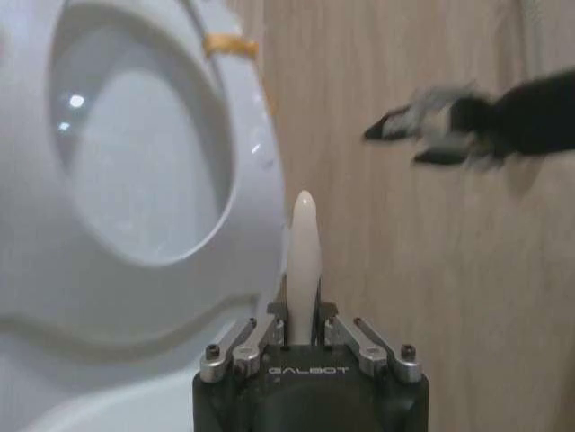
Q: distance camera the surface at [507, 346]
(Unit: centimetres) Roughly is fine.
A: Depth: 45 cm.
Q: From the camera's point of view, which is nearer: the surface at [294, 61] or the surface at [390, 232]?
A: The surface at [390, 232] sits closer.
Q: Give a pixel on the toilet bowl, and its distance along the optical axis in centimetres.
A: [107, 396], 31 cm
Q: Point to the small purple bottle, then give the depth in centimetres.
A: I can't see the small purple bottle here.
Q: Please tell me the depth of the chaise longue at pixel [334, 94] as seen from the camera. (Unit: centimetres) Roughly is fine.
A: The camera can't see the chaise longue from here.
